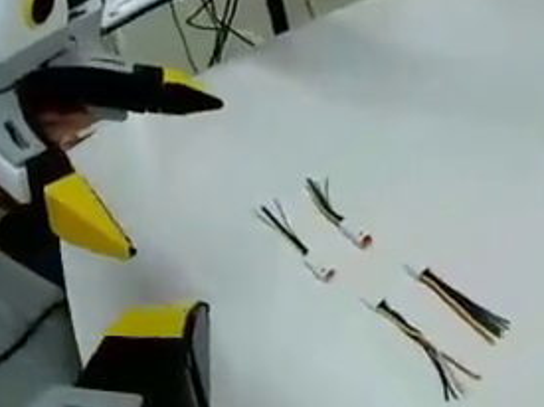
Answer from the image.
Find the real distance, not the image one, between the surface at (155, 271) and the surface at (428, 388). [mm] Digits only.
234

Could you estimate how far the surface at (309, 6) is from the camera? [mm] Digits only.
2875

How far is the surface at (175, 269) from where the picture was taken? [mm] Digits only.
343

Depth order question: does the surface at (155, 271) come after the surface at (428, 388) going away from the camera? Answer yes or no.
yes

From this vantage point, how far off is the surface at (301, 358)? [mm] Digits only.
251

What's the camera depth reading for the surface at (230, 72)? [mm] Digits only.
595

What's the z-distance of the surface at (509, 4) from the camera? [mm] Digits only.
518

